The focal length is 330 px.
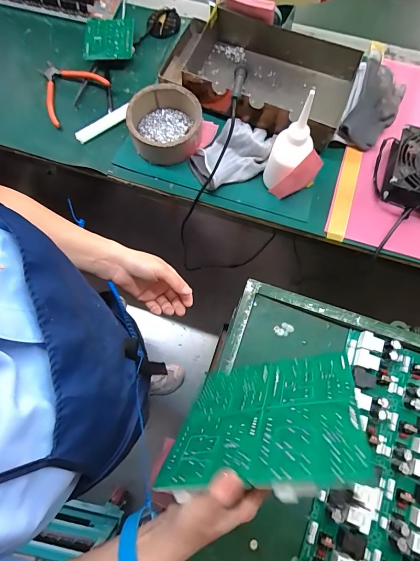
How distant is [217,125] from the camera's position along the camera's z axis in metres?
0.60

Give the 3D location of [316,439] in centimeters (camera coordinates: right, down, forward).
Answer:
(9.1, 13.6, 28.3)

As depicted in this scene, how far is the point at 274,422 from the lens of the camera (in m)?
0.32

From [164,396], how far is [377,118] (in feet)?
3.27

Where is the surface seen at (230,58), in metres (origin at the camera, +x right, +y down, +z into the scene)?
(0.039, -0.423, 0.628)

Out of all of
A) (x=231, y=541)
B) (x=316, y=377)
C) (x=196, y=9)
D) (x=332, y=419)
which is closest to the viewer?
(x=332, y=419)

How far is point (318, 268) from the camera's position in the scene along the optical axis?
1.27 metres

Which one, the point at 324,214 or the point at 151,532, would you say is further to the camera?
the point at 324,214

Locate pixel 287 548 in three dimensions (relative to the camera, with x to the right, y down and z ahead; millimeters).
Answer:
(110, 380, 469)

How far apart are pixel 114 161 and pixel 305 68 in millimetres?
395

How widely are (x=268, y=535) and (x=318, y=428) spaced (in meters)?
0.30

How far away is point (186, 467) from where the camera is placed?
29.9 centimetres

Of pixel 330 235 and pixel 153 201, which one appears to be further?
pixel 153 201

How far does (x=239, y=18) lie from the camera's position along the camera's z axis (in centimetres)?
58.3

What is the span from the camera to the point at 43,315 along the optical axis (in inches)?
9.74

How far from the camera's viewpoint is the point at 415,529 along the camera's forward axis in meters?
0.46

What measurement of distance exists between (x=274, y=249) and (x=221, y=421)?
1.01 metres

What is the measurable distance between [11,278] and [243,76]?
0.51 m

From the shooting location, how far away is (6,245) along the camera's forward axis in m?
0.25

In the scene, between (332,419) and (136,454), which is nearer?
(332,419)

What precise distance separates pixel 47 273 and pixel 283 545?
49.3 cm

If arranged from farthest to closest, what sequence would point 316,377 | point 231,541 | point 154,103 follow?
point 154,103, point 231,541, point 316,377

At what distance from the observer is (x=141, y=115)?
58.6cm
